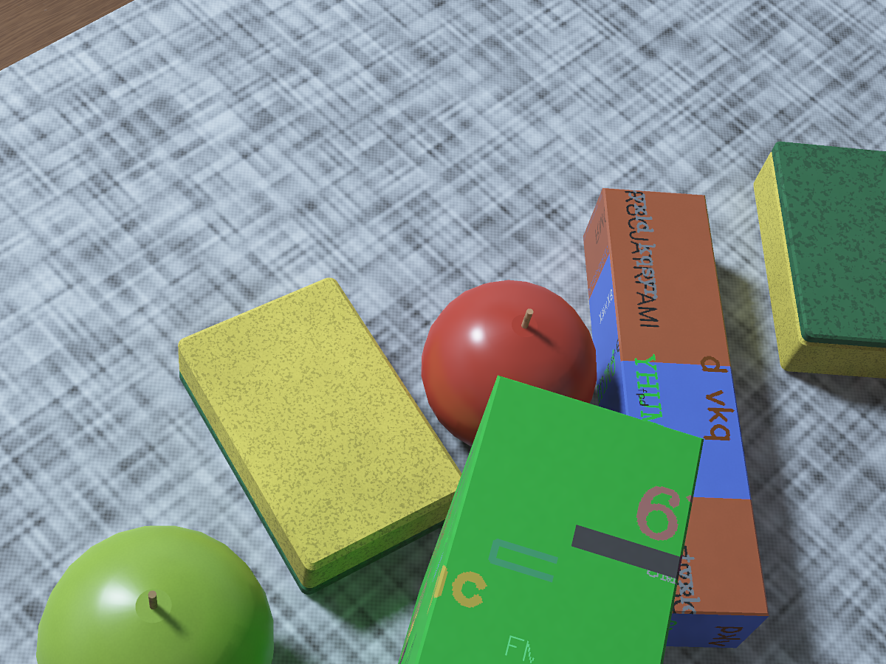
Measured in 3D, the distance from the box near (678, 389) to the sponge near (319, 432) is 0.14 metres.
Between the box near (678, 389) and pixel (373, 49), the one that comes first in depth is the box near (678, 389).
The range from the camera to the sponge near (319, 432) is 0.51 metres.
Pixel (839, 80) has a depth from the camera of 0.69 metres.
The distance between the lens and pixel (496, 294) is 0.52 metres.
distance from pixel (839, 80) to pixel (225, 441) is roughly 0.37 metres
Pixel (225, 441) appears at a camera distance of 0.52 metres.
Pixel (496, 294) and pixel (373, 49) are 0.19 metres apart.
